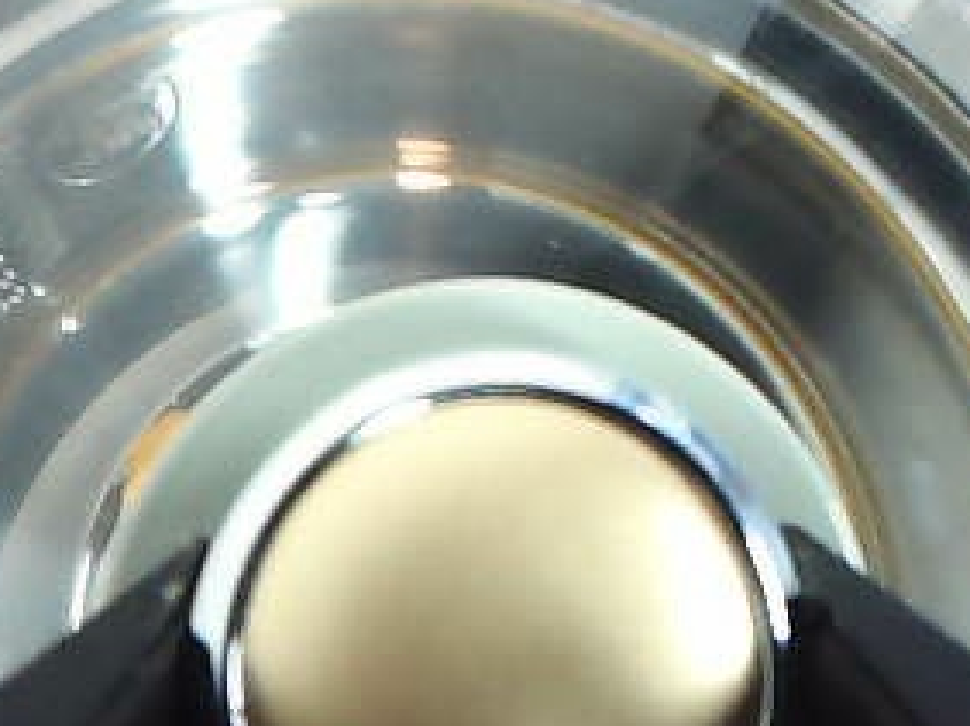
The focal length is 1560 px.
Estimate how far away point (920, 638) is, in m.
0.108
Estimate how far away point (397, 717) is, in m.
0.104
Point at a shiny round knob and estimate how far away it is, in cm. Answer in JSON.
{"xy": [507, 631], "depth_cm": 10.6}
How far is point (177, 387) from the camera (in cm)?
19.3
